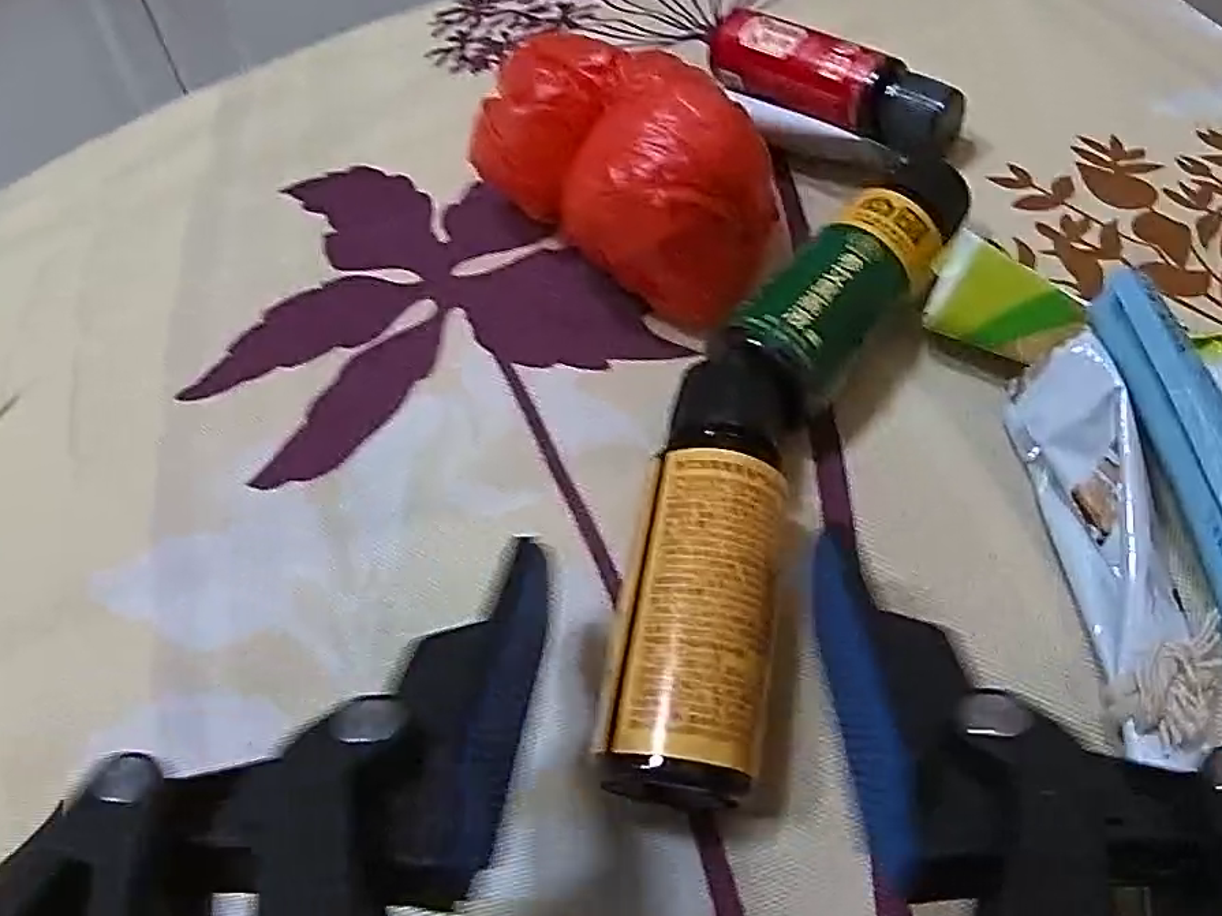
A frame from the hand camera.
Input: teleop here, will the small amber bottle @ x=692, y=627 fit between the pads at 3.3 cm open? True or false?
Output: True.
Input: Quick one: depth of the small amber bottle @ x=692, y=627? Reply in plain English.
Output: Roughly 11.0 cm.
